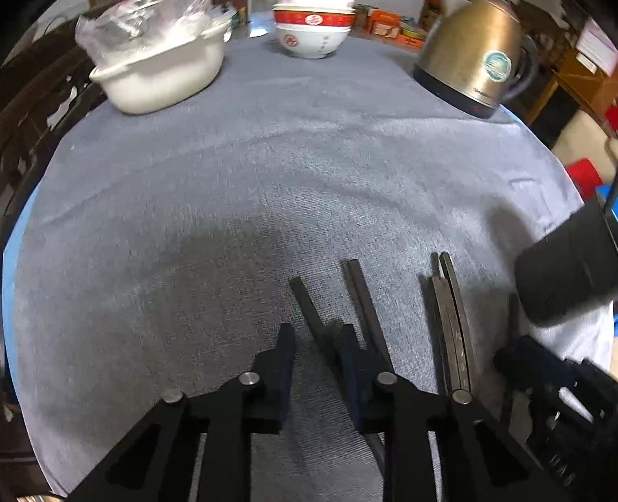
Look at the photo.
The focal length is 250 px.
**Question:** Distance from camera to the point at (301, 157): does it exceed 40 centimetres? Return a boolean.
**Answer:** false

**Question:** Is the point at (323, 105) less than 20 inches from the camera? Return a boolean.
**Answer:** true

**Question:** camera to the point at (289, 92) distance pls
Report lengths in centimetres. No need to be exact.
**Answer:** ~24 centimetres

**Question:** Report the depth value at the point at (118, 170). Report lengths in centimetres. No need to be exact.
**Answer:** ~17 centimetres

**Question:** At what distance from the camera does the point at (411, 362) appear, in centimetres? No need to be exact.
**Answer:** ~12 centimetres

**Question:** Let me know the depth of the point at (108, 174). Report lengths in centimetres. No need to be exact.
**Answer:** ~17 centimetres

